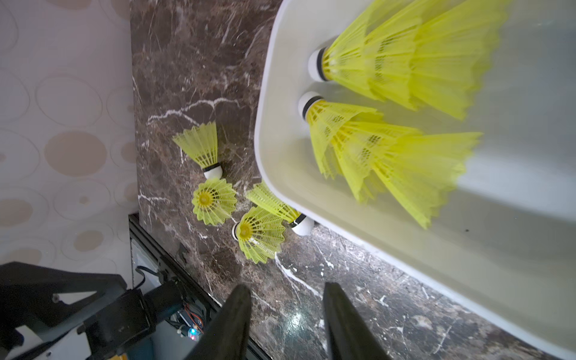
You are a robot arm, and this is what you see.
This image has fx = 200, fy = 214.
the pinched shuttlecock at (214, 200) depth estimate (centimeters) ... 30.0
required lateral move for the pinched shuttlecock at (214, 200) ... left
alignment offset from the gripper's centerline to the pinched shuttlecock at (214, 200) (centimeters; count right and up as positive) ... (-11.0, -7.3)
